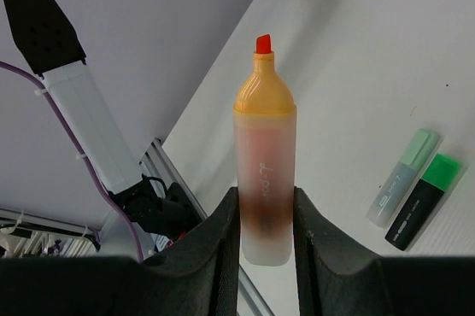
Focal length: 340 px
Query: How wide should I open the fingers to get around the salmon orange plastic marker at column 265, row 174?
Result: Best guess: 22 millimetres.
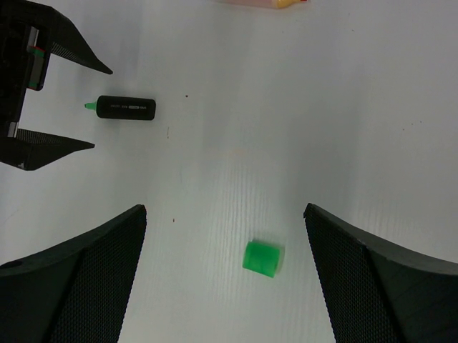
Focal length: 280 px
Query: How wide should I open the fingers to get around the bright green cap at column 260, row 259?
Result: Best guess: 32 millimetres.
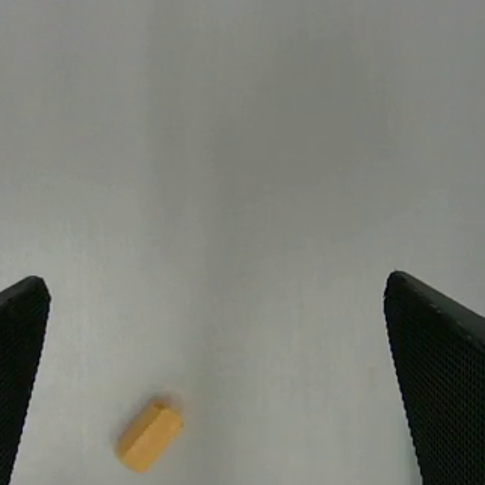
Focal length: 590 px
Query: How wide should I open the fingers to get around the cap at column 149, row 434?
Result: Best guess: 26 millimetres.
